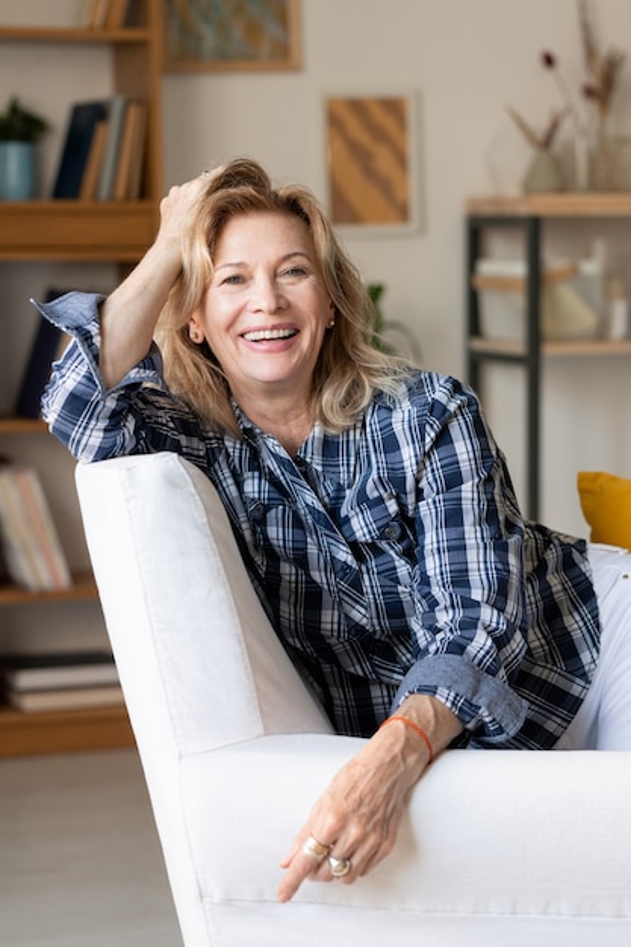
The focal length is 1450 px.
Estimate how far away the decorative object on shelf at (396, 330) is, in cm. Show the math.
Edges: (368, 283), (414, 363)
True span ≈ 24.4 cm
Span in the image = sqrt((414 - 368)^2 + (363 - 283)^2) = 92 px
Depth = focal length * true span / span in the image = 1450 * 24.4 / 92 = 384.6 cm
